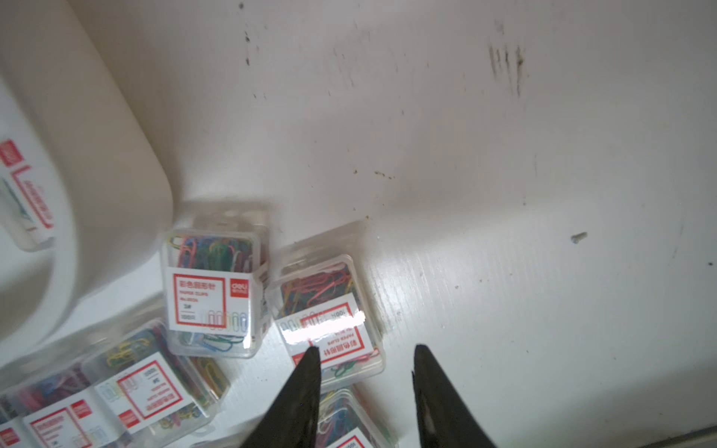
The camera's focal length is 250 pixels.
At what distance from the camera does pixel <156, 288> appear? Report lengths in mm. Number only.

159

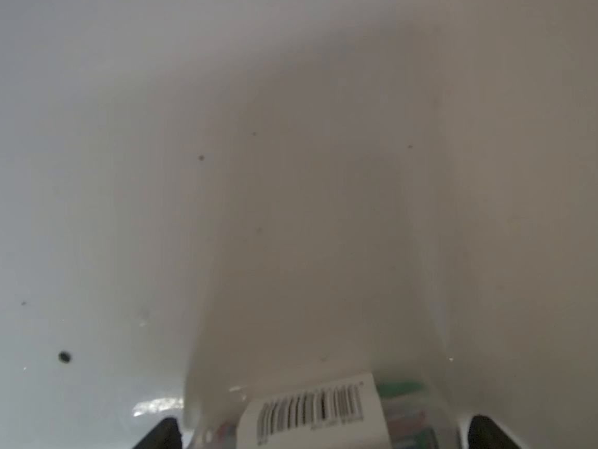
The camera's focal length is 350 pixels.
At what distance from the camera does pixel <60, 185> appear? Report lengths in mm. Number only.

92

